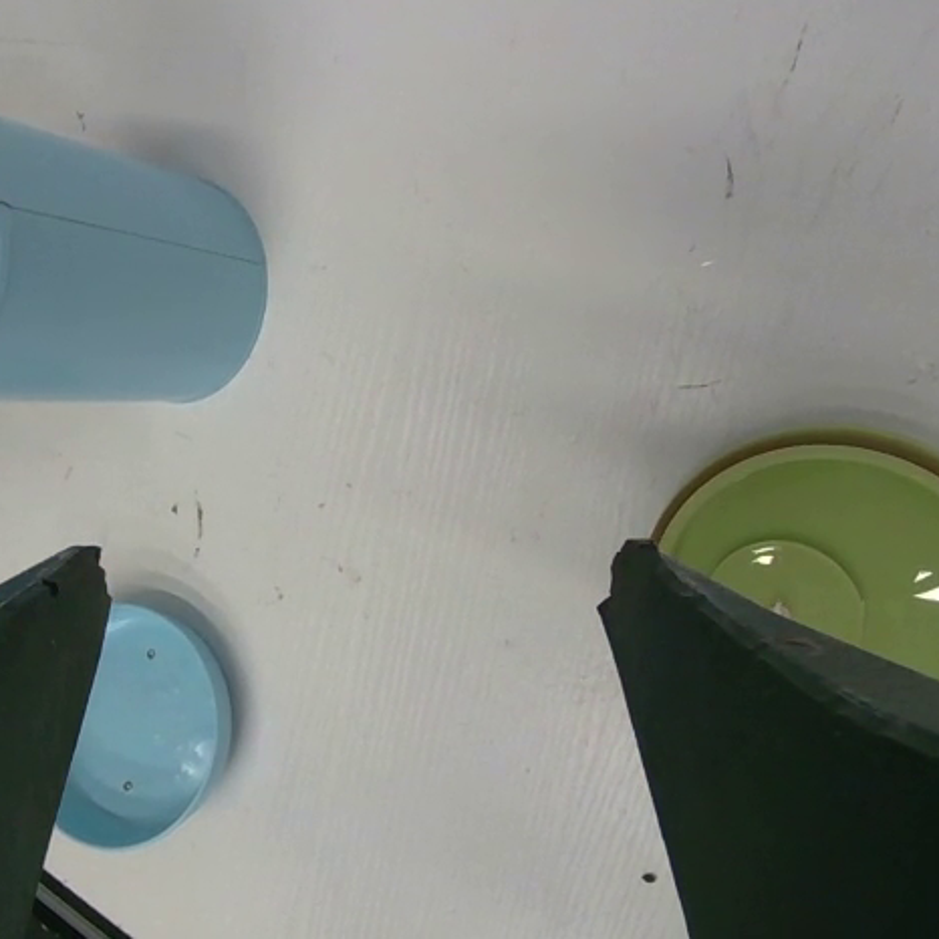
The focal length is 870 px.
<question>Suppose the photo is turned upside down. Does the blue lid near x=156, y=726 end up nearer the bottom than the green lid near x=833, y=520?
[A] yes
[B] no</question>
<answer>[B]</answer>
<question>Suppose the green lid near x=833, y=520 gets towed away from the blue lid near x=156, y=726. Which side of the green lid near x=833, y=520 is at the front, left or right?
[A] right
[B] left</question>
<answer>[A]</answer>
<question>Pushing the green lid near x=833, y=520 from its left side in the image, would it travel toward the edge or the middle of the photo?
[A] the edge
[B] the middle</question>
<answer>[A]</answer>
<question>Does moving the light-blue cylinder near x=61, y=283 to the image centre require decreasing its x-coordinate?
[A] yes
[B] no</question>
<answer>[B]</answer>
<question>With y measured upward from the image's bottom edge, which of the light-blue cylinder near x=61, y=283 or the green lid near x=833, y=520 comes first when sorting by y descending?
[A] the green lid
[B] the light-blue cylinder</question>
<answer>[B]</answer>
